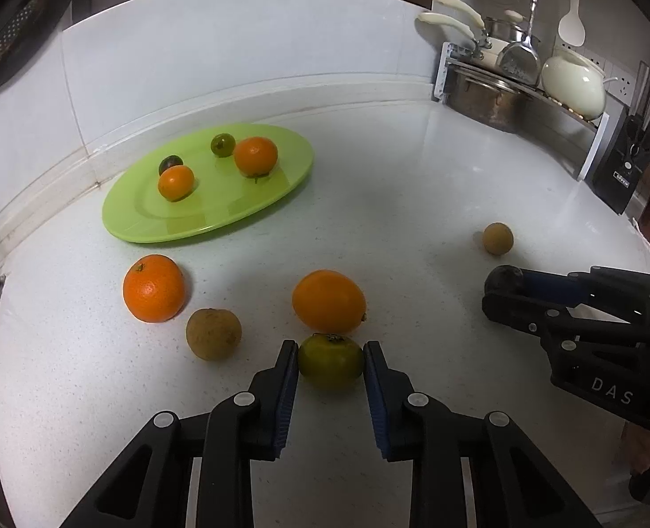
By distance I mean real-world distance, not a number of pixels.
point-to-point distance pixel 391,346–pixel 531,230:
207 mm
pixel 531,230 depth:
218 mm
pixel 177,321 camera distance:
144 mm
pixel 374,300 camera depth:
158 mm
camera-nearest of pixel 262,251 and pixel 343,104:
pixel 262,251
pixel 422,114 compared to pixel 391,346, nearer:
pixel 391,346
